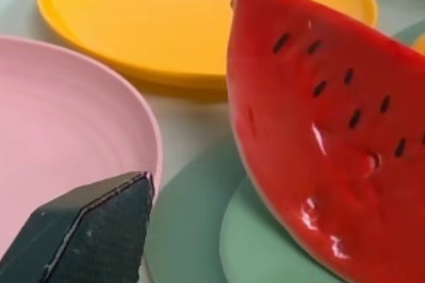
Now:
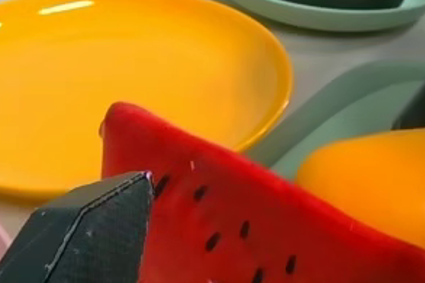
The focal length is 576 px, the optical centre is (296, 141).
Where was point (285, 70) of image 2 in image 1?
[372, 6]
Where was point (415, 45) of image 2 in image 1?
out of view
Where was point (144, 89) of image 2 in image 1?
hidden
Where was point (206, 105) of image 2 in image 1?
hidden
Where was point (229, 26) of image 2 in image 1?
out of view
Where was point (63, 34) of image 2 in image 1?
out of view
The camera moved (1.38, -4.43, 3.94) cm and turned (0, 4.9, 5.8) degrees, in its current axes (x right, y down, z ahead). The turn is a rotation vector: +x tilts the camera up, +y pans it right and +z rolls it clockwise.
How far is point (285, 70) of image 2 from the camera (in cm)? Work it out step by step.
Match in image 1: (372, 6)
Lens distortion: small
Without the rotation = (372, 6) rotated by (0, -4.9, -5.8) degrees = (309, 2)
Disparity in y = 2 - 70 = -68 px
Pixels from centre = 2 - 141 = -139 px
Depth = (focal length × move down - pixels from centre × move ahead) / disparity = (576 × (-4.43) - (-139) × 3.94) / (-68) = (-2551.68 - (-547.66)) / (-68) = -2004.02 / (-68) = 29.5 cm
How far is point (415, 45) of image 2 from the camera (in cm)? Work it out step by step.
Match in image 1: out of view, so can't triangulate
Depth ≈ 38.0 cm
